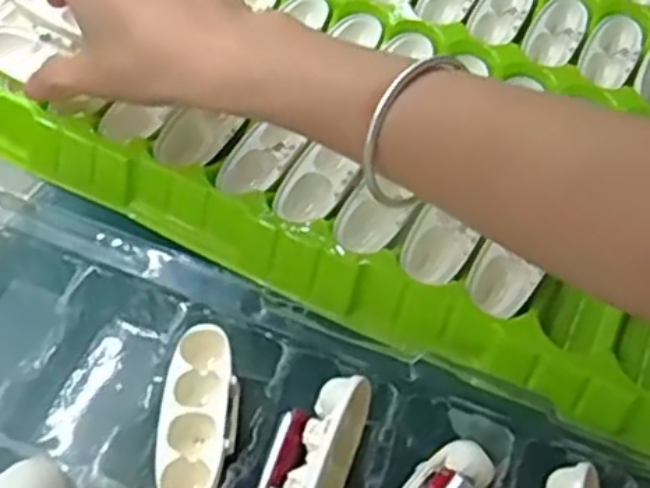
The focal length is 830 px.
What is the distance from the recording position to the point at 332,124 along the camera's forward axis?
11.45 inches

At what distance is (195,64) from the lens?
30.1cm

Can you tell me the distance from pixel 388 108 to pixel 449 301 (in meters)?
0.091

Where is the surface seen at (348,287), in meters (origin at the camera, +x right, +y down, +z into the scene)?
(0.010, 0.018, 0.346)

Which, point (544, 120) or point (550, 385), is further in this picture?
point (550, 385)

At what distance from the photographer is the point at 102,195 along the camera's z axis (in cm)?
38.3

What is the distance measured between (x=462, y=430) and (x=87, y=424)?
0.136 meters

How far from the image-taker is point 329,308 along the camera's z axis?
0.352 metres

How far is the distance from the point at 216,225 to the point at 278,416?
0.304ft

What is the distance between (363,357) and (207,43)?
129mm

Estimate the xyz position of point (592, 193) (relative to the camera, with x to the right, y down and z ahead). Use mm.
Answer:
(83, -16, 256)

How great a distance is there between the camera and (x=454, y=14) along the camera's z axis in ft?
1.483

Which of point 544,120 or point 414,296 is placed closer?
point 544,120

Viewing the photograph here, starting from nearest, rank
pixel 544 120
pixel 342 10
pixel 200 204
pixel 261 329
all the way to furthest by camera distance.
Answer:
pixel 544 120 → pixel 261 329 → pixel 200 204 → pixel 342 10

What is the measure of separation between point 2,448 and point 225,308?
88 millimetres

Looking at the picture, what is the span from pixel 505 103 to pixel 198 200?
0.152 meters

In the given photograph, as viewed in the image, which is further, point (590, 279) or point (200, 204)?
point (200, 204)

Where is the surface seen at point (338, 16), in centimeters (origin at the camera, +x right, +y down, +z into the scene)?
(0.7, -12.4, 44.3)

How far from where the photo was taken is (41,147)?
0.390m

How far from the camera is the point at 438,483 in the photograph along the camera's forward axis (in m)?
0.294

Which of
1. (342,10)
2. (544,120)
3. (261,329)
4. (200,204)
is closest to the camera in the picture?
(544,120)

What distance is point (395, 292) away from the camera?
341mm

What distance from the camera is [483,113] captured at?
26.8cm
